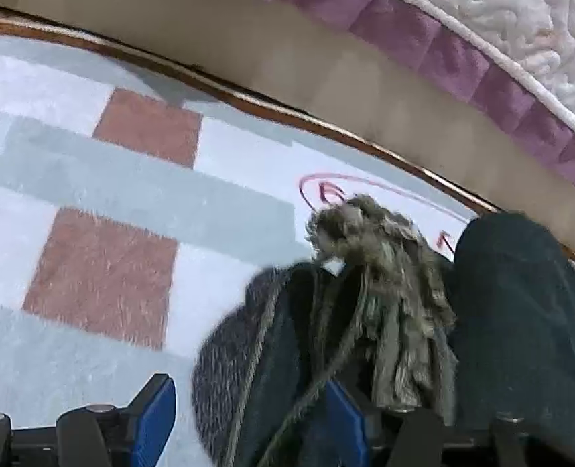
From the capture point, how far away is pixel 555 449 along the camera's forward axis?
0.079 metres

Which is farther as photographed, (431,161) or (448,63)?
(431,161)

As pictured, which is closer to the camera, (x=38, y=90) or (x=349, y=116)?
(x=38, y=90)

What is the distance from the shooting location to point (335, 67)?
40.5 cm

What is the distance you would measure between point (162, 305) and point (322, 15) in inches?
10.08

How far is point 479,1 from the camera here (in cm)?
35.0

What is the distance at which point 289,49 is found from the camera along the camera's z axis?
1.297ft

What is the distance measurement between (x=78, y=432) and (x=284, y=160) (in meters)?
0.306

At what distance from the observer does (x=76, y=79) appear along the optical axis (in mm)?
328

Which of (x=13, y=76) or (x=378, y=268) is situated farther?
(x=13, y=76)

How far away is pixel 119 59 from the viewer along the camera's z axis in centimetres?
36.7

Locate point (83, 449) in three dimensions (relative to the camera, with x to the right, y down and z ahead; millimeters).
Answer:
(-36, 38, 77)

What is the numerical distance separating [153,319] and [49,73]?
20.8cm

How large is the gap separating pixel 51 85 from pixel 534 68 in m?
0.389

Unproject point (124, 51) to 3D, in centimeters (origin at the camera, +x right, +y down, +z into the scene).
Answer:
(-12.9, -15.0, 37.6)

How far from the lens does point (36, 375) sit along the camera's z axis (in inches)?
7.33

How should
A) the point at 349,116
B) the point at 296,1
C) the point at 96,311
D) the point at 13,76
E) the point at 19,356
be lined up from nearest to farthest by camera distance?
the point at 19,356 → the point at 96,311 → the point at 13,76 → the point at 296,1 → the point at 349,116

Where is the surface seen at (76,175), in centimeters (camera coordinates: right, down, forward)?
(-12.0, -3.5, 27.0)

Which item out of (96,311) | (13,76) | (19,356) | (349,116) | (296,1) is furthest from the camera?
(349,116)

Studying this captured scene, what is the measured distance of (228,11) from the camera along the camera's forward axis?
370 mm

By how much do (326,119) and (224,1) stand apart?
0.456ft

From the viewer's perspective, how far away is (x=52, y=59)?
0.330 meters

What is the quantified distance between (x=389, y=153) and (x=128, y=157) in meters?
0.256
